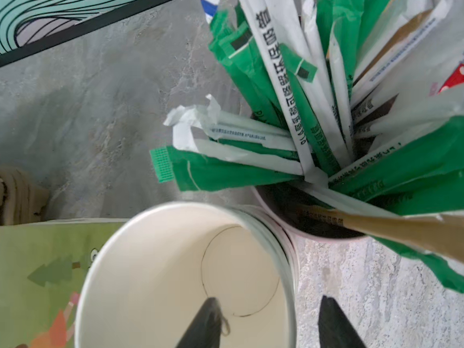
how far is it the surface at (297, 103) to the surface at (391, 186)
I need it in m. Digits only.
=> 0.063
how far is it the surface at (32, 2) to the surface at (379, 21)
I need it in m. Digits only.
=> 0.479
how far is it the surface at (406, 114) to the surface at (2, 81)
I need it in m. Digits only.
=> 0.536
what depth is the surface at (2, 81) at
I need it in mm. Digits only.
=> 442
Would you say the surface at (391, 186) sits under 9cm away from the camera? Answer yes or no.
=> No
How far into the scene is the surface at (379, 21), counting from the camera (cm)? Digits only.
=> 11.3
